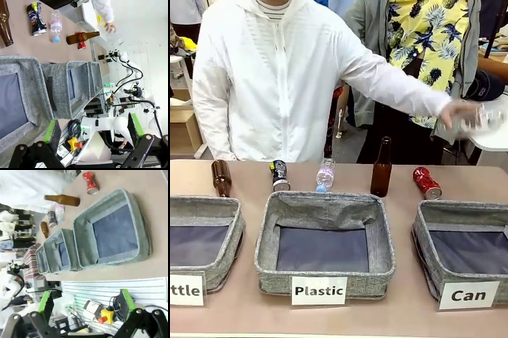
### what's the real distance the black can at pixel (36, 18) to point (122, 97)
256.8 centimeters.

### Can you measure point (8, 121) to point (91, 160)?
88.4 centimeters.

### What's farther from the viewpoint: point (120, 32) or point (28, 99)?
Point (120, 32).

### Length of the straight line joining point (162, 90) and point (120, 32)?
185.0 centimeters.

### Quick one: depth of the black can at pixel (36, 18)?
39.6 centimeters.

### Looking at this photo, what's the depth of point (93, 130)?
99.5 centimeters.

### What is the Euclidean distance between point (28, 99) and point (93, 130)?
74.9 centimeters.

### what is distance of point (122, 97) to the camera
269.0 centimeters.

